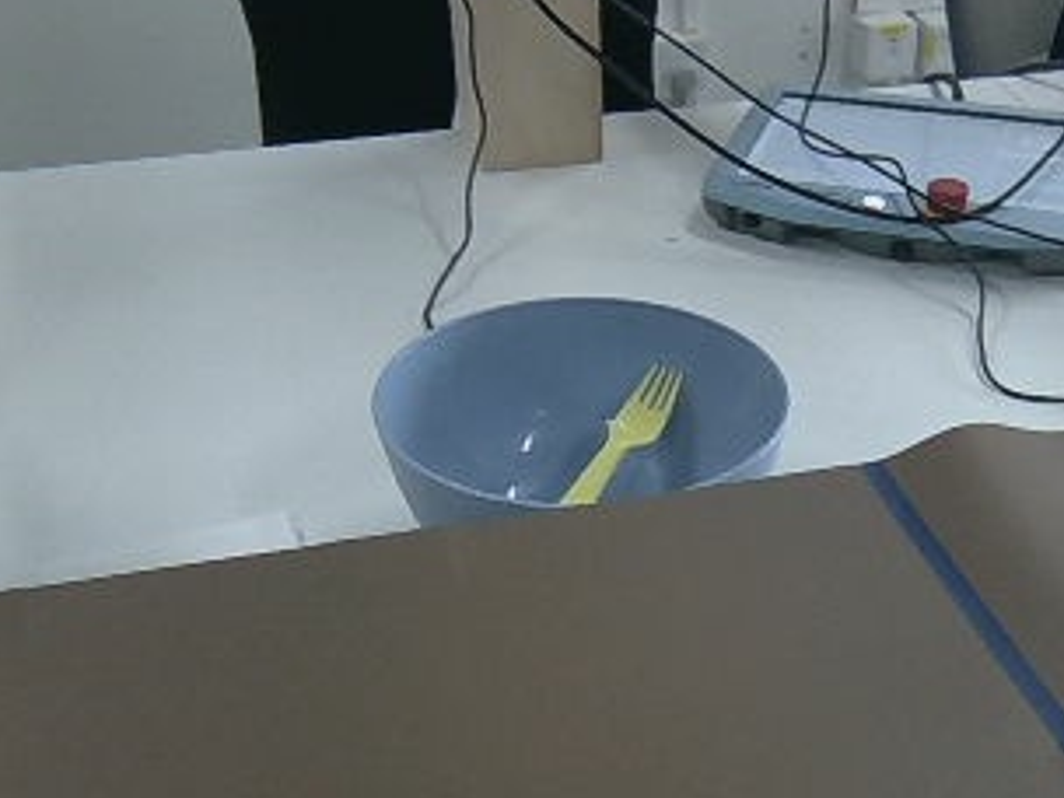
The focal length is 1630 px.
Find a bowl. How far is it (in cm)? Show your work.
Position in the image: (495, 404)
Edge pixels: (375, 426), (781, 375)
Size in the image = sqrt((781 - 375)^2 + (426 - 375)^2) = 409 px
True size: about 19.6 cm
Distance from the camera = focal length * true size / size in the image = 1630 * 19.6 / 409 = 78.1 cm
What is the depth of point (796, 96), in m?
1.25
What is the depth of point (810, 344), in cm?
100.6
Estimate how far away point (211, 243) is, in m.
1.10
